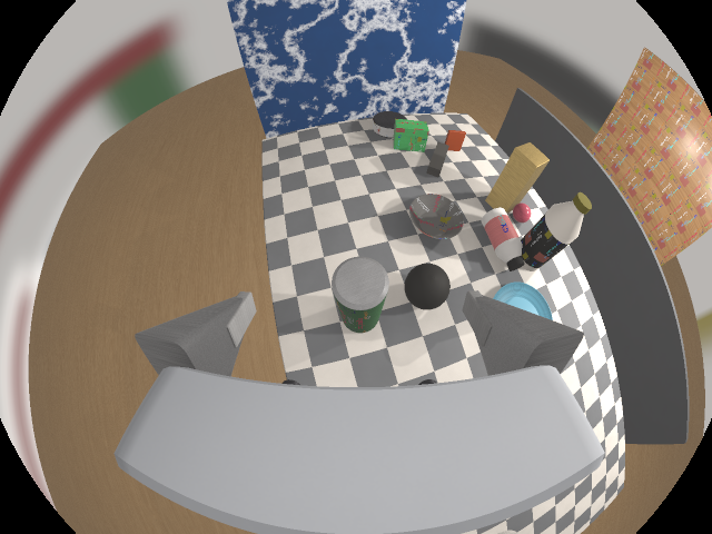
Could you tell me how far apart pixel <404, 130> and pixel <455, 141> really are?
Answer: 0.129 m
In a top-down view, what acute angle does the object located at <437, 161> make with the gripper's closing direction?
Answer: 65 deg
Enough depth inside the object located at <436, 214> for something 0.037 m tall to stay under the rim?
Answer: nope
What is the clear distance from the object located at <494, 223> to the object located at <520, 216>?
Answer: 0.039 m
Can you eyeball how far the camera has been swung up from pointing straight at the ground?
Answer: 25 deg
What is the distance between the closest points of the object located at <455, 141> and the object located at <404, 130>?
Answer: 0.049 m
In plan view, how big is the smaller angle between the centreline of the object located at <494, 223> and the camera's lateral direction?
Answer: 80 deg
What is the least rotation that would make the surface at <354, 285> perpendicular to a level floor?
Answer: 90 deg
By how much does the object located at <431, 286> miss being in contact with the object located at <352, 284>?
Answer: 0.038 m
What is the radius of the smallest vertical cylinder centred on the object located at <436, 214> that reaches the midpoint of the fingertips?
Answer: 0.243 m
